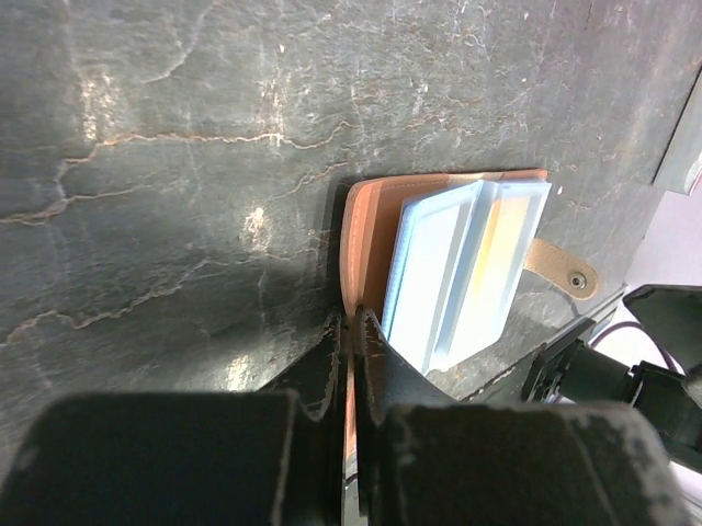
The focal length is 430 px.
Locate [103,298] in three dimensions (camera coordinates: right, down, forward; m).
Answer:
(-0.054, 0.007, 0.090)

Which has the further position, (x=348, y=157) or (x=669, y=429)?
(x=669, y=429)

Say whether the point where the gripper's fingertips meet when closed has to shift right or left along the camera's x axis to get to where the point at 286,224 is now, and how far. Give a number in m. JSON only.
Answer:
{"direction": "left", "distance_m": 0.018}

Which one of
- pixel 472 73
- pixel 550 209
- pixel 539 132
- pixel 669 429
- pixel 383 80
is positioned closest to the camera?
pixel 383 80

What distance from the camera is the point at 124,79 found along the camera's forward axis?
0.254ft

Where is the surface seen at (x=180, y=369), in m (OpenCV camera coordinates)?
(-0.046, 0.028, 0.112)

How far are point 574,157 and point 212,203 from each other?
247 millimetres

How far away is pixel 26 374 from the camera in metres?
0.085

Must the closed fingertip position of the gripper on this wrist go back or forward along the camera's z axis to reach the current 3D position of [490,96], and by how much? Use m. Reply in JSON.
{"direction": "forward", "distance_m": 0.020}

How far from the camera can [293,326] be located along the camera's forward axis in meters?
0.138

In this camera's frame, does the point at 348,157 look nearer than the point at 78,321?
No

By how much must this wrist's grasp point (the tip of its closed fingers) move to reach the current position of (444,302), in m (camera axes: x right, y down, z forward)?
(0.040, -0.003, 0.040)

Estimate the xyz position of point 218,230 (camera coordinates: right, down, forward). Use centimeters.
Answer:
(-3.4, -0.8, 10.4)

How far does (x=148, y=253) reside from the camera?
94 mm

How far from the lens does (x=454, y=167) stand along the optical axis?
0.560ft

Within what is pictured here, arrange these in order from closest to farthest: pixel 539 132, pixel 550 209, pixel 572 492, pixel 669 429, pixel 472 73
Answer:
pixel 572 492 < pixel 472 73 < pixel 539 132 < pixel 550 209 < pixel 669 429

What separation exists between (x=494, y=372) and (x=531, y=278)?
80mm

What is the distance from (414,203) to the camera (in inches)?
5.45

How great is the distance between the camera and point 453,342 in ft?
0.677

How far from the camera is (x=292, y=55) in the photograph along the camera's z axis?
100 mm

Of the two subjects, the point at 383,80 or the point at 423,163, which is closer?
the point at 383,80

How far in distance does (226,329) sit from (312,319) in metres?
0.033

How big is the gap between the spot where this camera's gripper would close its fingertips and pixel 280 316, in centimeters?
2.8

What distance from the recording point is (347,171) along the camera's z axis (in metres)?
0.128

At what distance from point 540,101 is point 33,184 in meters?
0.203

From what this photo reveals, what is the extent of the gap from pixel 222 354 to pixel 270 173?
52 mm

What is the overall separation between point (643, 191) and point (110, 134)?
1.820 feet
